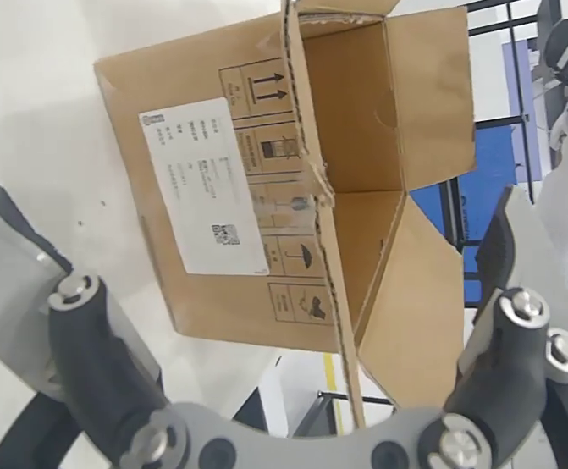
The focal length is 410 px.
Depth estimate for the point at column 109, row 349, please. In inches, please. 3.0 inches
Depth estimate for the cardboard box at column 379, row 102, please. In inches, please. 19.8 inches
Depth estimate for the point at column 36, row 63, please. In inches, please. 9.6 inches
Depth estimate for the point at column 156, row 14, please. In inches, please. 13.1 inches
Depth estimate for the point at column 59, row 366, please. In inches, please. 2.9 inches
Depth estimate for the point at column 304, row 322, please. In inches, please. 11.8 inches
